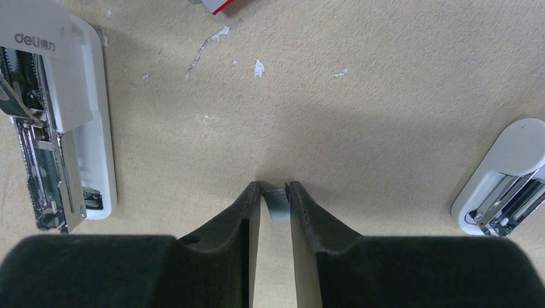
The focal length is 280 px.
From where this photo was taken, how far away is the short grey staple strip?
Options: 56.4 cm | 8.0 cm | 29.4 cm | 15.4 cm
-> 15.4 cm
